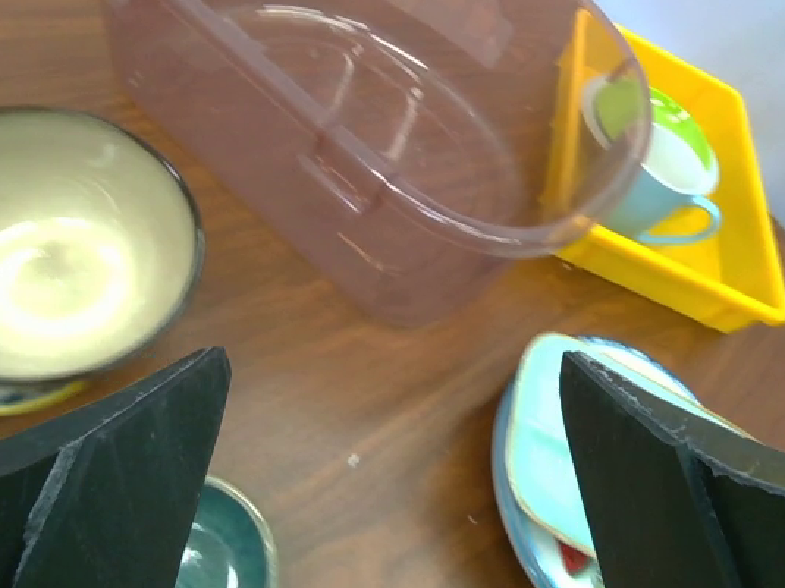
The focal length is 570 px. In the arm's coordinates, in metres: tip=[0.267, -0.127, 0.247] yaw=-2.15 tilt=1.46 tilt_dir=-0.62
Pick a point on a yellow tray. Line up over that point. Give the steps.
Yellow tray: at (705, 285)
Spot straight below the gripper: (268, 531)
Gap right in the image ≈ 0.338 m
Gap up in the image ≈ 0.209 m
Image right, in the arm's axes = (cos(yaw), sin(yaw)) = (cos(-2.15), sin(-2.15)) = (-0.547, -0.837)
Image up, in the arm's axes = (-sin(yaw), cos(yaw)) = (0.837, -0.547)
Move = gap right × image right + gap up × image up = 0.338 × (-0.547, -0.837) + 0.209 × (0.837, -0.547) = (-0.010, -0.397) m
Target = tip + move = (0.267, -0.127) + (-0.010, -0.397) = (0.257, -0.524) m
Length of the move = √((-0.010)² + (-0.397)²) = 0.397 m
Lined up before the move (within 0.02 m)? 0.397 ≥ 0.02, so no
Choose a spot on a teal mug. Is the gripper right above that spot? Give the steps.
Teal mug: at (680, 172)
Spot straight below the gripper: (268, 531)
Gap right in the image ≈ 0.302 m
Gap up in the image ≈ 0.296 m
Image right, in the arm's axes = (cos(yaw), sin(yaw)) = (cos(-2.15), sin(-2.15)) = (-0.547, -0.837)
Image up, in the arm's axes = (-sin(yaw), cos(yaw)) = (0.837, -0.547)
Move = gap right × image right + gap up × image up = 0.302 × (-0.547, -0.837) + 0.296 × (0.837, -0.547) = (0.083, -0.415) m
Target = tip + move = (0.267, -0.127) + (0.083, -0.415) = (0.350, -0.542) m
Length of the move = √(0.083² + (-0.415)²) = 0.423 m
Lined up (within 0.02 m)? 0.423 ≥ 0.02, so no
